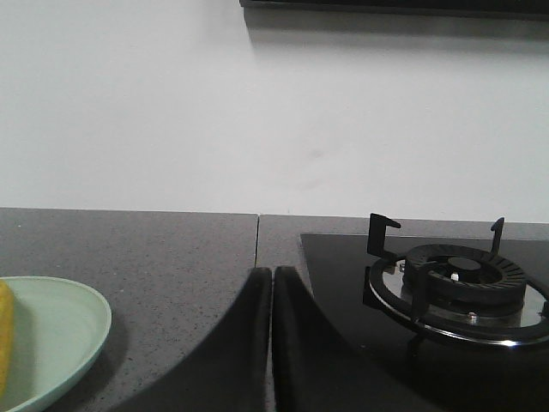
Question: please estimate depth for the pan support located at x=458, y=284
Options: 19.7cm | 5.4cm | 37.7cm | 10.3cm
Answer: 37.7cm

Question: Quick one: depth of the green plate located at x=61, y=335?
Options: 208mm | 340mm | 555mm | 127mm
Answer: 340mm

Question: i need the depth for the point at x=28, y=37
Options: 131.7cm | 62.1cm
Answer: 62.1cm

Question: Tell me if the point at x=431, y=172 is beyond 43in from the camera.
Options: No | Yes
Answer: No

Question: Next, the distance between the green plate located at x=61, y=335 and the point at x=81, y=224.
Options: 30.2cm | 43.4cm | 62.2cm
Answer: 30.2cm

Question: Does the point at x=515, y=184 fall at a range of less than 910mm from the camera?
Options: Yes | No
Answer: Yes

